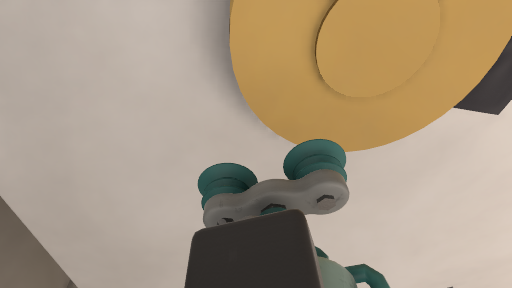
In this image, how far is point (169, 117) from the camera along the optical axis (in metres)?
0.337

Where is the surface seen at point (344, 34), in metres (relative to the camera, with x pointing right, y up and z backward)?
(0.070, 0.087, -0.227)

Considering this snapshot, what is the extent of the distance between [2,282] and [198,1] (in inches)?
66.81

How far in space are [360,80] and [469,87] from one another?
11.3cm

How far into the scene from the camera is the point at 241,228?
0.074 metres

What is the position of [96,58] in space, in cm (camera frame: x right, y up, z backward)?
(-16.2, 8.7, -29.0)

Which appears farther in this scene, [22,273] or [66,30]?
[22,273]

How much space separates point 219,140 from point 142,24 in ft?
0.504

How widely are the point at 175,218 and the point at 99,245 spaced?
0.151 metres

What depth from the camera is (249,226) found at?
0.074m

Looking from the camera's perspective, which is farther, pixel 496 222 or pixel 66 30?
pixel 496 222

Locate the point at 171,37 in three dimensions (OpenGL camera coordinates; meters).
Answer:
(-0.083, 0.105, -0.282)

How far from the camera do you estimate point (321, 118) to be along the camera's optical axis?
0.282 meters

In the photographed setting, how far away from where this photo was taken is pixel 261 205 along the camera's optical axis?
131 mm

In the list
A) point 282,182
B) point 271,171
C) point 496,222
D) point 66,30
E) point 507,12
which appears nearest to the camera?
point 282,182

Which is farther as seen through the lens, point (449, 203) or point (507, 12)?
point (449, 203)

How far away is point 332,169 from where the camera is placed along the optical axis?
0.436 feet

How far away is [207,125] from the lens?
34.7 centimetres

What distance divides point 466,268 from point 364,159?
1.392ft

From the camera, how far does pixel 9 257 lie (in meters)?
1.349

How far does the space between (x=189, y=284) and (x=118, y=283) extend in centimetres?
60.6

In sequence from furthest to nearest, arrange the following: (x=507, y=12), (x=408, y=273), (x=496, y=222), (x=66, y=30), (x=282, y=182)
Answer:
(x=408, y=273) > (x=496, y=222) > (x=66, y=30) > (x=507, y=12) > (x=282, y=182)

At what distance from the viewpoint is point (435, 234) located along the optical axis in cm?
51.3
